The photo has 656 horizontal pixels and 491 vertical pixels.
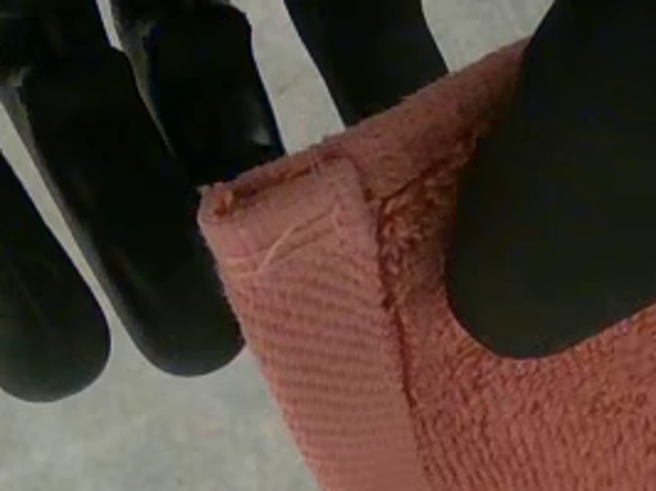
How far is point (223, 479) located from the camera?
65.2cm

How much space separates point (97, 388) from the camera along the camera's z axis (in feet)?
2.11

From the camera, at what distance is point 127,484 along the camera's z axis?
644 millimetres

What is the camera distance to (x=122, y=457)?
0.64 metres

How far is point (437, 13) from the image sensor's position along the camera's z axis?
2.209 feet
